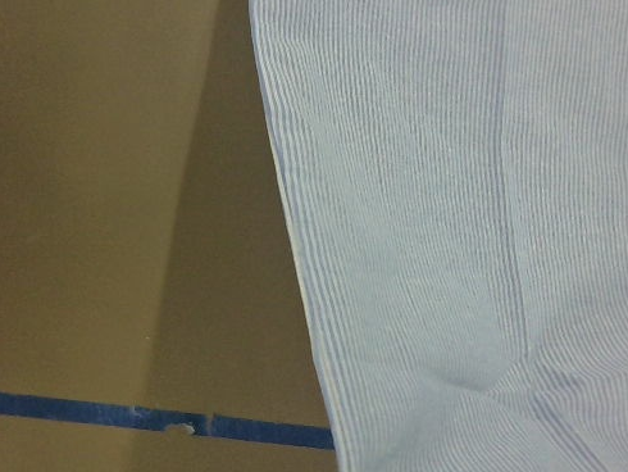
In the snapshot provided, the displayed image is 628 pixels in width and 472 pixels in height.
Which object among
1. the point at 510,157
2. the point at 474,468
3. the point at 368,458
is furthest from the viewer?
the point at 510,157

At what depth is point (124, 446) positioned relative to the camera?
0.884 feet

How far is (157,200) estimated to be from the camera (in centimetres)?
27.0

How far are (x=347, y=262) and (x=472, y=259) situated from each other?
2.85 inches

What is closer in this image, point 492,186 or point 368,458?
point 368,458

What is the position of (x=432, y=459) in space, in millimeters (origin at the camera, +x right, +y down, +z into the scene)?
(48, 90, 245)

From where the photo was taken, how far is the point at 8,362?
0.862 ft

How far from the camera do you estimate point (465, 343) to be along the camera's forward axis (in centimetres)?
27.2

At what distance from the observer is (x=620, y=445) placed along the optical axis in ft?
0.913

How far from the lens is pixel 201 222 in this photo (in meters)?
0.273

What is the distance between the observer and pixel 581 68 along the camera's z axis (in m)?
0.285

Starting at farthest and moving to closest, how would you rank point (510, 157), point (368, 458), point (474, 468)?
1. point (510, 157)
2. point (474, 468)
3. point (368, 458)

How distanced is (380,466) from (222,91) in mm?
172

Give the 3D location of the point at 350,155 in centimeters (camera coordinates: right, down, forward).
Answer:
(1.6, -3.6, 26.7)

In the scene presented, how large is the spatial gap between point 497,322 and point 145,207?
171 millimetres

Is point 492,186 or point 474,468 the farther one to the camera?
point 492,186

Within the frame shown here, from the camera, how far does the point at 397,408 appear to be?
0.229m

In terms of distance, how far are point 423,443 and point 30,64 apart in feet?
0.770

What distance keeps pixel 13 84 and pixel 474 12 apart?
21.4cm

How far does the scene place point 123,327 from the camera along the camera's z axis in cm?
26.9

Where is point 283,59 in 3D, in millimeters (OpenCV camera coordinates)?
(-13, -79, 265)

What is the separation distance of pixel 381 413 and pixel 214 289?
0.321 ft
